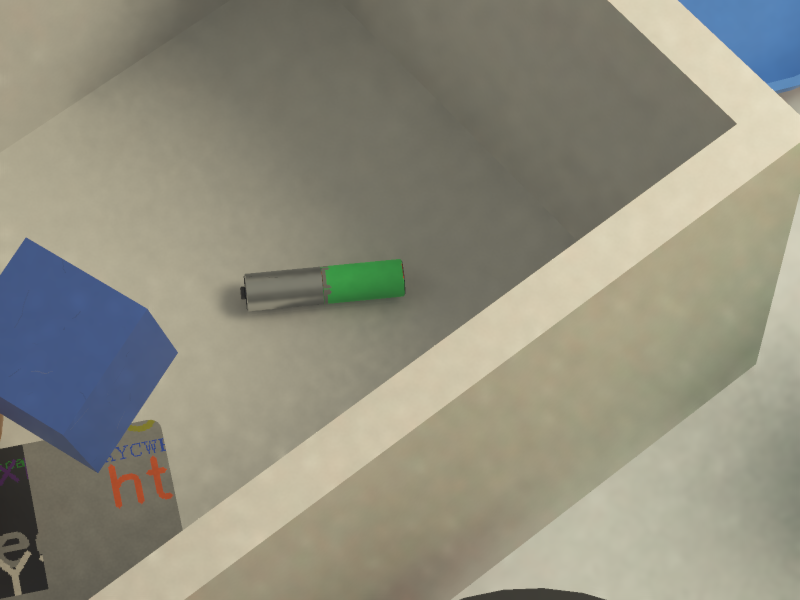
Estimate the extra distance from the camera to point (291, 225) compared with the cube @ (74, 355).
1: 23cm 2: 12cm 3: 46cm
2
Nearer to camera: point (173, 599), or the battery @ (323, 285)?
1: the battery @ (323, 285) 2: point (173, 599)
2
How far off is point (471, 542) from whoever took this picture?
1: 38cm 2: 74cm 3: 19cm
2
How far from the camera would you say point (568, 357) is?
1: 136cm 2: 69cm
2
